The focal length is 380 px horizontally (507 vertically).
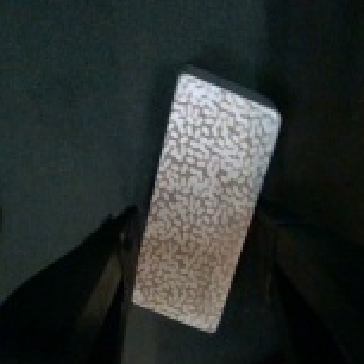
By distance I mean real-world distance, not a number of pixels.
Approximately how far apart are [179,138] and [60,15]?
6.7 centimetres

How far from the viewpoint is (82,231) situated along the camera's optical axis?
0.181 meters

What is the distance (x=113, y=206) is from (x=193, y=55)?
6.4 centimetres

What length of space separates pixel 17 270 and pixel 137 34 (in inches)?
4.36

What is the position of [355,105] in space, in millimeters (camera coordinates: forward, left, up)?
(150, -69, 23)

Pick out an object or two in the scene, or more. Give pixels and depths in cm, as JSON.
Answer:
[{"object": "flat speckled packet", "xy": [210, 193], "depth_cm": 14.2}]

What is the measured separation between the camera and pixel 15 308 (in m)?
0.079

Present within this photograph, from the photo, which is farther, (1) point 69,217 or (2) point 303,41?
(1) point 69,217

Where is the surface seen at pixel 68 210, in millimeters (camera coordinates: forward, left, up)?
(179, 55, -10)

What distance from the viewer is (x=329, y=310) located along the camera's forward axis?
87 millimetres

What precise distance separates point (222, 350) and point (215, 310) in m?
0.045

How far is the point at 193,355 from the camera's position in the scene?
0.630 feet

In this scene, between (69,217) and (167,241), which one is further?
(69,217)

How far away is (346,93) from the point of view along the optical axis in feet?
0.491

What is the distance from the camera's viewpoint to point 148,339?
193 millimetres

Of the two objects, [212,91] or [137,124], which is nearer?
[212,91]

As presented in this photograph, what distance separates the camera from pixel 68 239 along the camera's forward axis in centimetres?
18.3

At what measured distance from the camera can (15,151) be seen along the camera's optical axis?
6.85 inches
